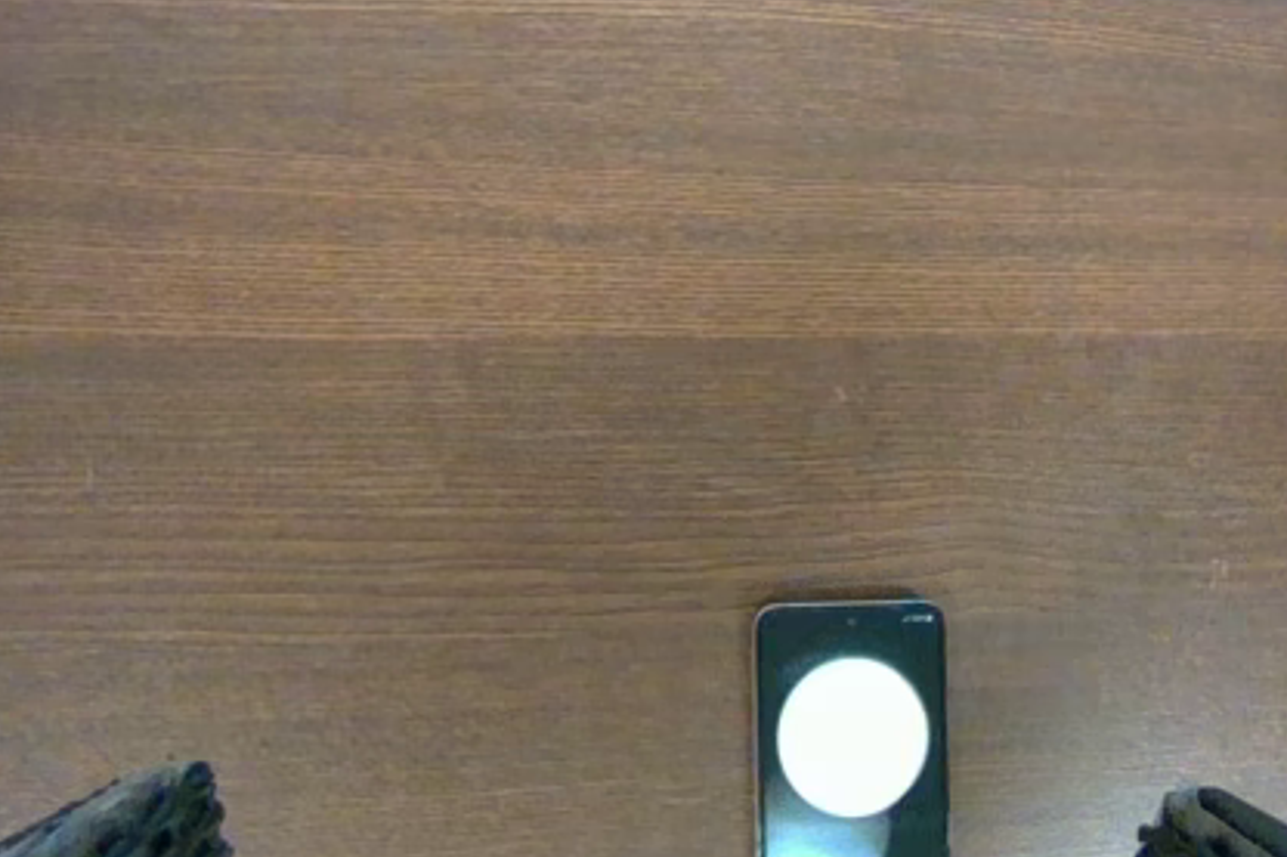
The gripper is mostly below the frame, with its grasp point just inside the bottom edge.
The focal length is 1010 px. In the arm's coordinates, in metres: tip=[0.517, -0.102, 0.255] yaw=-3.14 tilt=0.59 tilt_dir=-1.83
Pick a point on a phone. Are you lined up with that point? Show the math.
Phone: pixel (849, 657)
Where the gripper would land: (571, 656)
Error right in the picture ≈ 0.100 m
Error up in the picture ≈ 0.000 m
Picture right, in the arm's axes = (cos(yaw), sin(yaw)) = (cos(-3.14), sin(-3.14)) = (-1.000, -0.002)
Picture up, in the arm's axes = (-sin(yaw), cos(yaw)) = (0.002, -1.000)
Move = error right × picture right + error up × picture up = 0.100 × (-1.000, -0.002) + 0.000 × (0.002, -1.000) = (-0.100, 0.000) m
New position = tip + move = (0.517, -0.102) + (-0.100, 0.000) = (0.417, -0.102) m
Length of the move = √((-0.100)² + 0.000²) = 0.100 m
Lined up (within 0.02 m)? 0.100 ≥ 0.02, so no
